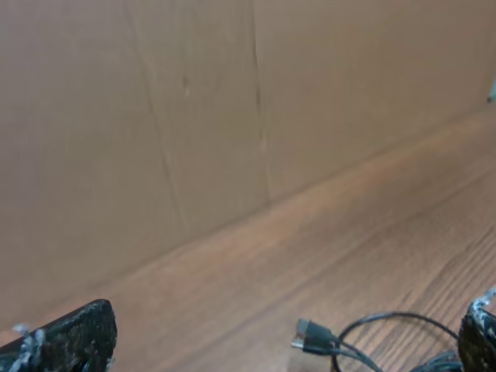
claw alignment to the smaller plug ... Right 0.026 meters, down 0.230 meters
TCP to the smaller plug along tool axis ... 0.198 meters
